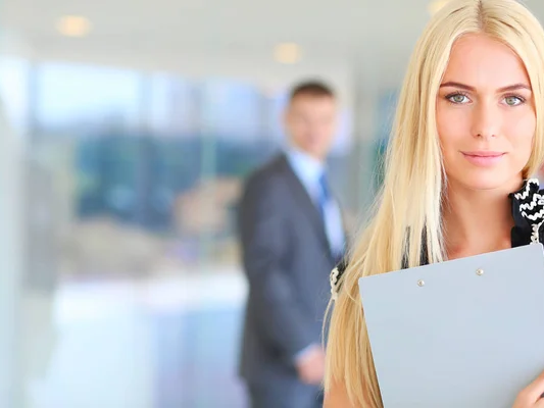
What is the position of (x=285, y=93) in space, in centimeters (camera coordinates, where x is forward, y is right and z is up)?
(454, 7, 55)

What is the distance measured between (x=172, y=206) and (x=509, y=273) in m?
3.12

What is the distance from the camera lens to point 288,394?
12.5 feet

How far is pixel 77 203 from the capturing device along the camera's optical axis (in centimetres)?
408

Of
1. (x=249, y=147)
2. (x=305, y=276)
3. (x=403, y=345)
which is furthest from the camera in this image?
(x=249, y=147)

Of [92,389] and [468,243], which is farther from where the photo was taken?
[92,389]

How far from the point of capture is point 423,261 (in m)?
1.49

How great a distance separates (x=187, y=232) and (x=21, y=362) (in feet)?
3.19

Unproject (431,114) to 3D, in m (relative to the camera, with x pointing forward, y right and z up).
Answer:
(1.42, 0.25, 0.14)

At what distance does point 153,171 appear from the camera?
4.27 metres

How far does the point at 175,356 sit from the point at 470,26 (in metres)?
3.21

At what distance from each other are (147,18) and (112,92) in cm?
38

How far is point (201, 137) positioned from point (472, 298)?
3.15 metres

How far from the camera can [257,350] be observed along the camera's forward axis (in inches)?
152

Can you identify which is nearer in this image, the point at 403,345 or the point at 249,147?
the point at 403,345

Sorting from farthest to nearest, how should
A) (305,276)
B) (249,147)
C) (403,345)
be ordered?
(249,147) > (305,276) > (403,345)

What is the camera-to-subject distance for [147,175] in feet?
14.0

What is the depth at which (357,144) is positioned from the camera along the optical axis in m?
4.72

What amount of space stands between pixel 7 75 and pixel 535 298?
10.1 ft

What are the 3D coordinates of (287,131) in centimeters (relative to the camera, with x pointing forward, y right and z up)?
(450, 8, 36)

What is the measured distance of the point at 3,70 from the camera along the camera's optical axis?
3884 mm

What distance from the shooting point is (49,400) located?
160 inches

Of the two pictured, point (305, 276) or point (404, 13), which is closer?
point (305, 276)
